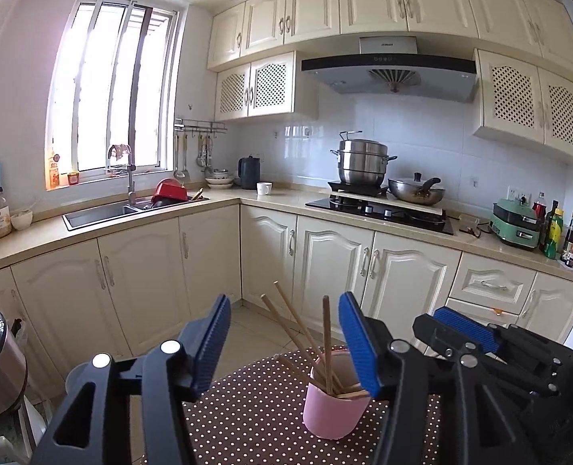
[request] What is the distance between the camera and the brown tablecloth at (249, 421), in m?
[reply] 0.278 meters.
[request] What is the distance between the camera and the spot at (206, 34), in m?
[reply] 1.563 meters.
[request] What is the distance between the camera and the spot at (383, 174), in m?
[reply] 1.296 meters.
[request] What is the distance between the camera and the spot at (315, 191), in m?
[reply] 1.845 meters.
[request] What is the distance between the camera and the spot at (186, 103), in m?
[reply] 1.658 meters.
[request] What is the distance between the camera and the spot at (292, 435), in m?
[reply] 0.258 meters.
